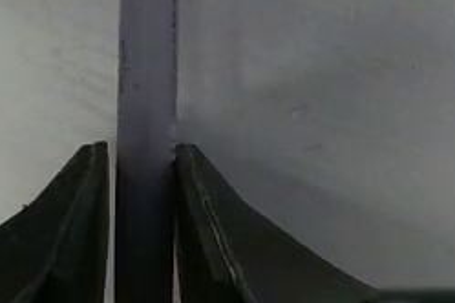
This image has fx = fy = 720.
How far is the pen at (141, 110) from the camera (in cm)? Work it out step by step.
Real size ≈ 1.0 cm
Endpoints: (118, 110), (175, 111)
Apparent size = √((175 - 118)² + (111 - 110)²) = 57 px
Depth = focal length · real size / apparent size = 720 · 1.0 / 57 = 12.6 cm
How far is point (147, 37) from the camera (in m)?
0.127
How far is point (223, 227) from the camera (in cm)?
10.0
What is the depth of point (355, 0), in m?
0.133
